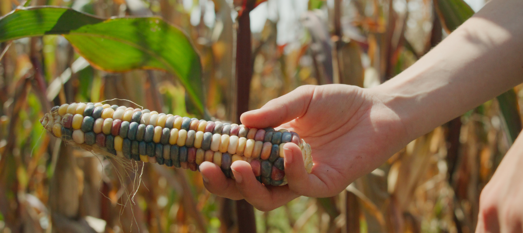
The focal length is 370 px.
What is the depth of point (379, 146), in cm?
33.0
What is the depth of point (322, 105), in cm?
31.7
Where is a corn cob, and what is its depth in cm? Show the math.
Pixel: (174, 138)
Opposite edges: (40, 119), (310, 159)
Size in pixels = sqrt((310 - 40)**2 + (159 - 119)**2) = 273 px
Real size ~ 20.0 cm
Distance = focal length * real size / size in pixels = 370 * 20.0 / 273 = 27.1 cm
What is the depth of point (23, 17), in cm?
27.8
